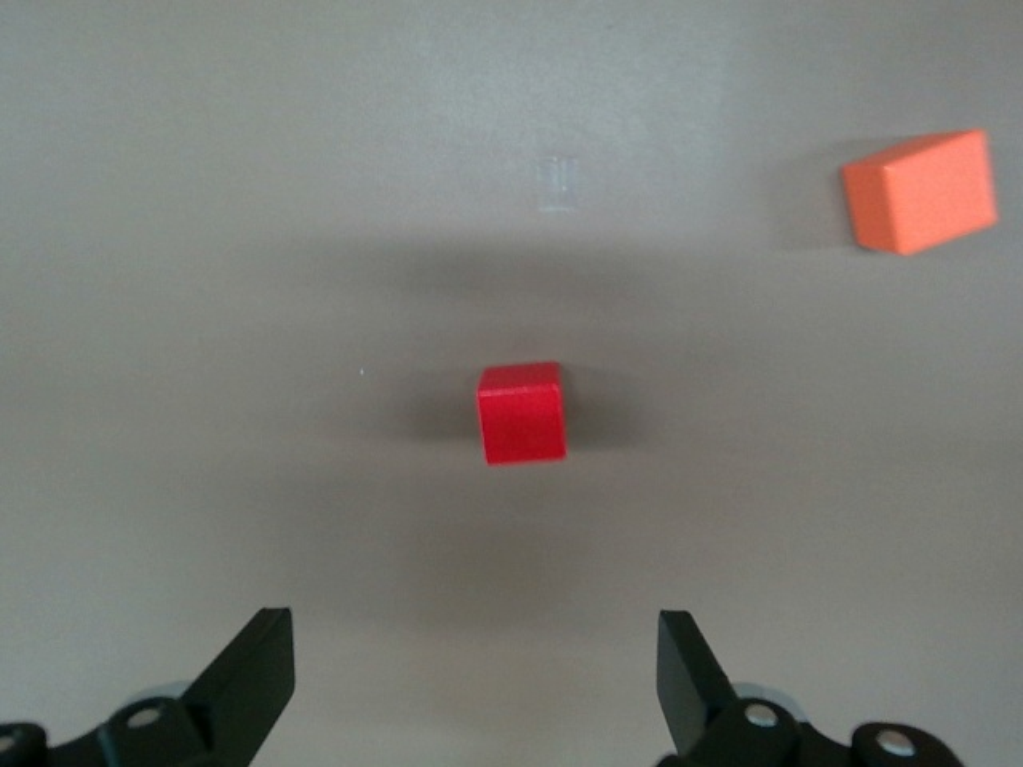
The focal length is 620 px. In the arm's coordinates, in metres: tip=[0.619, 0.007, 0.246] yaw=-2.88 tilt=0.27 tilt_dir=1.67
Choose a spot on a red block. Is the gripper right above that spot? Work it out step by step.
Red block: pixel (517, 395)
Going straight down, the gripper lands at: (517, 349)
Error right in the picture ~ 0.001 m
Error up in the picture ~ -0.014 m
Picture right, in the arm's axes = (cos(yaw), sin(yaw)) = (cos(-2.88), sin(-2.88)) = (-0.966, -0.259)
Picture up, in the arm's axes = (-sin(yaw), cos(yaw)) = (0.259, -0.966)
Move = error right * picture right + error up * picture up = 0.001 * (-0.966, -0.259) + (-0.014) * (0.259, -0.966) = (-0.005, 0.013) m
Target = tip + move = (0.619, 0.007) + (-0.005, 0.013) = (0.614, 0.020) m
Distance to move = sqrt((-0.005)**2 + 0.013**2) = 0.014 m
Lined up (within 0.02 m)? 0.014 < 0.02, so yes
